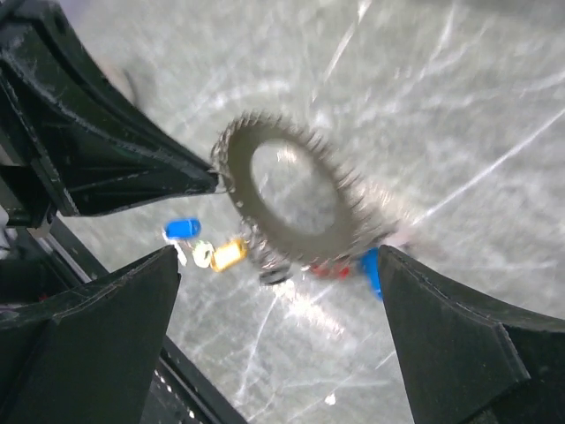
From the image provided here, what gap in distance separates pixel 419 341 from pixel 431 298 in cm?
1.8

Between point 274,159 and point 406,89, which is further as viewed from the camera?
point 274,159

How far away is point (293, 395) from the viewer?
0.32 metres

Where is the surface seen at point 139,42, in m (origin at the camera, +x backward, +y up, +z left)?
(-0.512, 0.249, 0.223)

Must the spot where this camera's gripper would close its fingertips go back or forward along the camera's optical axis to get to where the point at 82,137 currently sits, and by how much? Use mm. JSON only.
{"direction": "forward", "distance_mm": 22}

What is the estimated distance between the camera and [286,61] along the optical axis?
39.1 centimetres

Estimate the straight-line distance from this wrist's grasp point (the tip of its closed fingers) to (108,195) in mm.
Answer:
116

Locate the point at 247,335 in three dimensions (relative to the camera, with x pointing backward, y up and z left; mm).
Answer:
(-348, -125, 42)

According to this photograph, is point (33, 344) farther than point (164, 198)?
No

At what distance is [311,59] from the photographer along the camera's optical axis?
378mm

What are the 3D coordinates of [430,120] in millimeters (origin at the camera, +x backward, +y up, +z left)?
(-312, 81, -128)

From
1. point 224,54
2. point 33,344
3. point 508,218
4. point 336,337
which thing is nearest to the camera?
point 33,344

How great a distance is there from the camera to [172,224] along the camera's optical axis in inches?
16.11

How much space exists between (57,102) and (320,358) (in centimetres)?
27.6

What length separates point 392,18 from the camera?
34.6 centimetres

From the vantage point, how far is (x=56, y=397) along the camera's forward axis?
73 mm

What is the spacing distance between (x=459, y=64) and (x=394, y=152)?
0.10 m

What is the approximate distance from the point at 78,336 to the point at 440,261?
271mm

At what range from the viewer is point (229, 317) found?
36.0 centimetres

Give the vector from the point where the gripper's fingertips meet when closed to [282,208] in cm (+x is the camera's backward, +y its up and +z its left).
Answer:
(-20.8, 2.0, 0.1)

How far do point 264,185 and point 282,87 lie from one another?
11.3 cm

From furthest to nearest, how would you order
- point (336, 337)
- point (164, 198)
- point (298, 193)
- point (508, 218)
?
1. point (298, 193)
2. point (336, 337)
3. point (508, 218)
4. point (164, 198)

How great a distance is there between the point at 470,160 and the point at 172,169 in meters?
0.24

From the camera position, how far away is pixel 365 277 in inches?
12.17

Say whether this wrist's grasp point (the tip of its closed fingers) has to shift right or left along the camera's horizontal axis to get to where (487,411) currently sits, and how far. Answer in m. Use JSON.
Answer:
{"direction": "right", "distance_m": 0.046}

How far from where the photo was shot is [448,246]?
0.29m

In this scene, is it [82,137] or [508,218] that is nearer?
[82,137]
